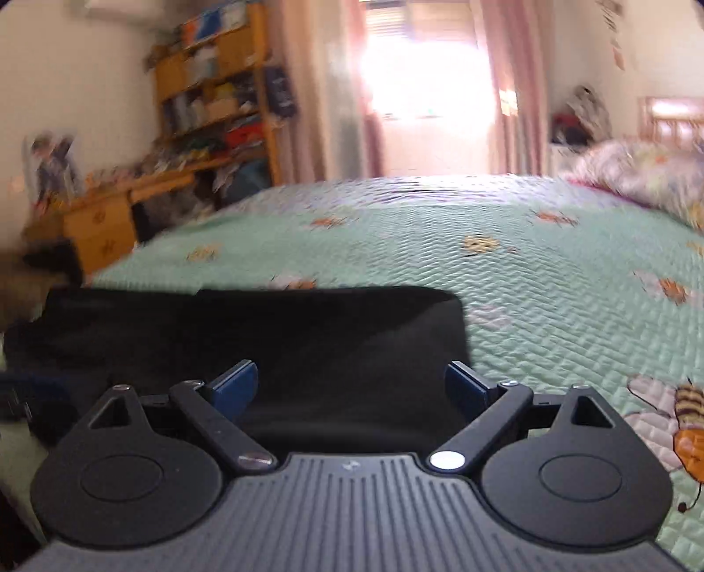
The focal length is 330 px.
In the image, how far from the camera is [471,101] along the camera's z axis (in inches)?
80.54

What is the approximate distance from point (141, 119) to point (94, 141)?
1.757ft

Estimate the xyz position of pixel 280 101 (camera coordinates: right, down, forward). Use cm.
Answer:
(-52.7, -133.5, 203.0)

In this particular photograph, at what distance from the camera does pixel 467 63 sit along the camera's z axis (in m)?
1.93

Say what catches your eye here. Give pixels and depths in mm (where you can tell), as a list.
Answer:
- curtained window [423, 84]
- bedspread [506, 246]: 521 mm
- wooden desk [100, 220]: 1161 mm

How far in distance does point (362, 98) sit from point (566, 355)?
237.3 centimetres

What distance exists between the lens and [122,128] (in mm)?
1700

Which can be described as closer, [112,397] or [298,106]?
[112,397]

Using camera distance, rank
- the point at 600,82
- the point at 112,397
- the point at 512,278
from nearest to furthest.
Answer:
the point at 112,397 < the point at 512,278 < the point at 600,82

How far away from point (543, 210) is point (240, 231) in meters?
0.81

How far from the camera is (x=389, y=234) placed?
64.6 centimetres

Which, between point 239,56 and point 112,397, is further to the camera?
point 239,56

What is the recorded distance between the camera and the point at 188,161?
196.2cm

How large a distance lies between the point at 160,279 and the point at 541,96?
254.3 cm

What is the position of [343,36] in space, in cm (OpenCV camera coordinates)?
(-8.4, -188.0, 191.7)

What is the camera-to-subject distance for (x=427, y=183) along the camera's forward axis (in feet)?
4.04

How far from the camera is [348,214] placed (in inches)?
33.87

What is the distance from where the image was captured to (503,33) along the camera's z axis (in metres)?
1.68
